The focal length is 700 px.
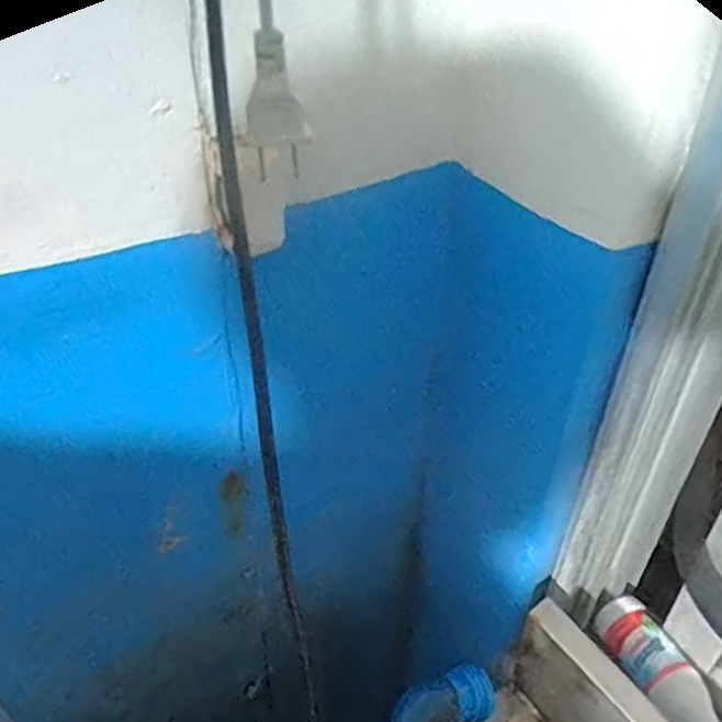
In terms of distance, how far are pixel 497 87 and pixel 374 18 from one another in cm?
10.6

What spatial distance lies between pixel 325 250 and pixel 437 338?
15.8 cm

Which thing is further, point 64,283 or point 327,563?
point 327,563

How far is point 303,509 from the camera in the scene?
0.579 meters

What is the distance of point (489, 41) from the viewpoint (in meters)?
0.415

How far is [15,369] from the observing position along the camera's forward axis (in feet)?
1.235

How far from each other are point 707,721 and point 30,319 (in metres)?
0.537

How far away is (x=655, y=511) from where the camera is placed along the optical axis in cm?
55.4

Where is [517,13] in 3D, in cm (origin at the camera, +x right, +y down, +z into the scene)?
(9.2, -20.4, 41.3)

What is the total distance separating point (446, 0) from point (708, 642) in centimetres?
50.2

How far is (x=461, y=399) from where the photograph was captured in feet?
1.969

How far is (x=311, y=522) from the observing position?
593 millimetres

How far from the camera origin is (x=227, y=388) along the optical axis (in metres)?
0.463

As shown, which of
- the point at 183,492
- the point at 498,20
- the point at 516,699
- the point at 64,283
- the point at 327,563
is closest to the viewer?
the point at 64,283

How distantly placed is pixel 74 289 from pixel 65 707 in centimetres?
34.7

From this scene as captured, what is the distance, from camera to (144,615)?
521 mm

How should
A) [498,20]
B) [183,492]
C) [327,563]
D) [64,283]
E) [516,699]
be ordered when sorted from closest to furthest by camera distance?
1. [64,283]
2. [498,20]
3. [183,492]
4. [516,699]
5. [327,563]

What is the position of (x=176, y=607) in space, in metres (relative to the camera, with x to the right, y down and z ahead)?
(-0.140, 0.187, 0.534)

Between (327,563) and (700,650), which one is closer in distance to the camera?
(700,650)

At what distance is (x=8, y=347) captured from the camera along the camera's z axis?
363 millimetres

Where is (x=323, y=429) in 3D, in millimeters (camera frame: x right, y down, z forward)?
(-29, 53, 539)

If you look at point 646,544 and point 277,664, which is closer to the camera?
point 646,544
